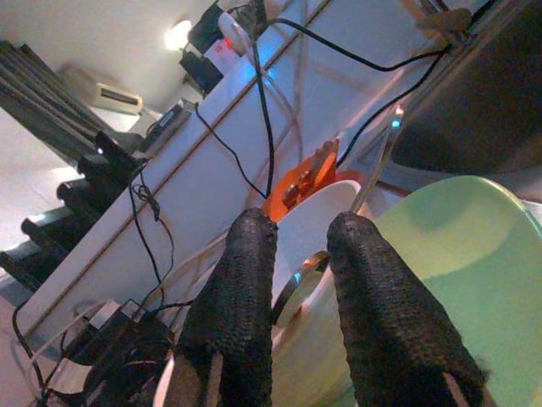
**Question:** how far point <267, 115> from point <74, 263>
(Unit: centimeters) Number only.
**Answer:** 43.9

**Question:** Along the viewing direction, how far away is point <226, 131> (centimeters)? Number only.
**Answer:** 56.7

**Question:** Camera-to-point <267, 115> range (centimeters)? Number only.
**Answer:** 53.5

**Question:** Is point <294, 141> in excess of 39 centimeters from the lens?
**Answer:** Yes.

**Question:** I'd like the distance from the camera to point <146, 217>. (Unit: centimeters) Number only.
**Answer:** 60.4

